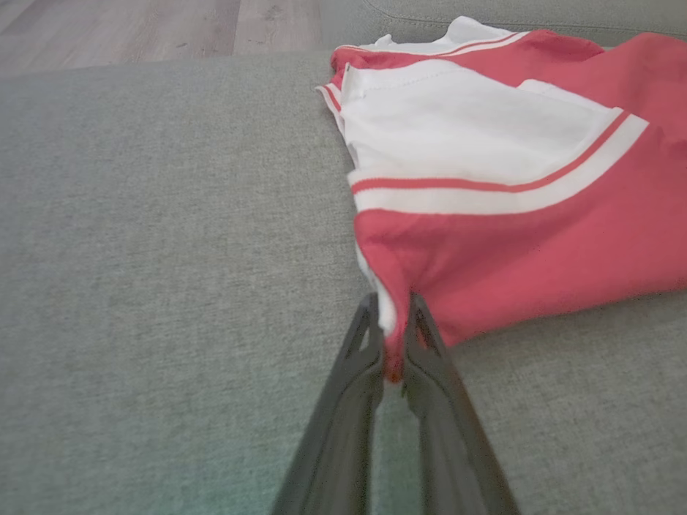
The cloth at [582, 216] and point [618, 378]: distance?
0.062 meters

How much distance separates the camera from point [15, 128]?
0.214 meters

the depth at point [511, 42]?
0.248 meters

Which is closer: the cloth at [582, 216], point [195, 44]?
the cloth at [582, 216]

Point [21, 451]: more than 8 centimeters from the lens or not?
yep

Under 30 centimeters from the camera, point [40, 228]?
yep

